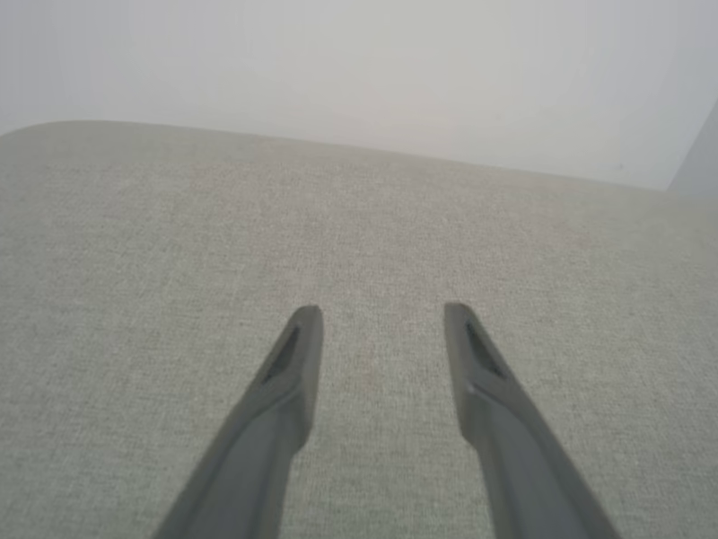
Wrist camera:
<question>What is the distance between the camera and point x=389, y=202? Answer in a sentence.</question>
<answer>Along the camera's viewing axis, point x=389, y=202 is 36.8 cm out.</answer>
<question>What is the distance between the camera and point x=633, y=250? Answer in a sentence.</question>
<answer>Along the camera's viewing axis, point x=633, y=250 is 34.3 cm out.</answer>
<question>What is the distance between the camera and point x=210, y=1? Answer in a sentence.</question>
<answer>Along the camera's viewing axis, point x=210, y=1 is 57.6 cm out.</answer>
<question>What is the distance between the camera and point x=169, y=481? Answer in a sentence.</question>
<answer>Along the camera's viewing axis, point x=169, y=481 is 19.3 cm out.</answer>
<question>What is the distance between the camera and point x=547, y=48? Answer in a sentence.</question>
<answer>Along the camera's viewing axis, point x=547, y=48 is 58.9 cm out.</answer>
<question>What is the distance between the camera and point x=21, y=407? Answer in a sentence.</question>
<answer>Along the camera's viewing axis, point x=21, y=407 is 21.1 cm out.</answer>
